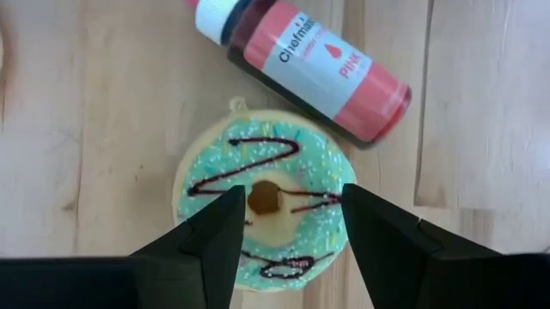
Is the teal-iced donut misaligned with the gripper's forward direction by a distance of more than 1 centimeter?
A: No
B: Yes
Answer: B
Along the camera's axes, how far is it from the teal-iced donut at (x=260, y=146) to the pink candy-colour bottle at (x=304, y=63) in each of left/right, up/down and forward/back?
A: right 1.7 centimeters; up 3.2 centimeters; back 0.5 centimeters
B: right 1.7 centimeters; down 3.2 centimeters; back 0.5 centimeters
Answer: A
